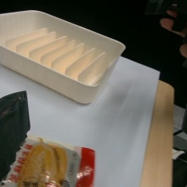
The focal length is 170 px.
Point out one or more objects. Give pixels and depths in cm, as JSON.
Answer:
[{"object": "tray", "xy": [58, 58], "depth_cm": 30.1}, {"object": "packet", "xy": [51, 163], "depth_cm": 19.6}]

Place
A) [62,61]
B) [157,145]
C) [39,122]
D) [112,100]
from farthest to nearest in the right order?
1. [112,100]
2. [62,61]
3. [157,145]
4. [39,122]

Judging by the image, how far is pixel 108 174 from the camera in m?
0.220

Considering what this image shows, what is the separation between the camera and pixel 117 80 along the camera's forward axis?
1.379ft

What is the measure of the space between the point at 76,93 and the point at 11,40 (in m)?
0.162

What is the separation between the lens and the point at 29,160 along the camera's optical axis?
0.189 meters

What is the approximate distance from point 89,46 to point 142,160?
0.841 ft

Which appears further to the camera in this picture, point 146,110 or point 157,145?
point 146,110

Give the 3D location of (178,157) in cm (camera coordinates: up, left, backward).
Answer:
(-11.9, -15.9, -31.7)

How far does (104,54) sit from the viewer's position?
0.369 meters

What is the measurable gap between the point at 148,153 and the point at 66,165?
0.137m

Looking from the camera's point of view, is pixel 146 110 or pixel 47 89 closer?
pixel 47 89

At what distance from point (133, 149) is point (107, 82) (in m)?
0.162

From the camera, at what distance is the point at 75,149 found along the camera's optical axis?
232 mm

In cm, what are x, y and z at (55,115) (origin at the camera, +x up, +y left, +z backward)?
(-3.7, 6.2, -27.7)

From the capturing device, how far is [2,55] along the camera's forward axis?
0.322 meters

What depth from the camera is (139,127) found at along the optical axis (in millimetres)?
308

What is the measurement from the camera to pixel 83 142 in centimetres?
25.1
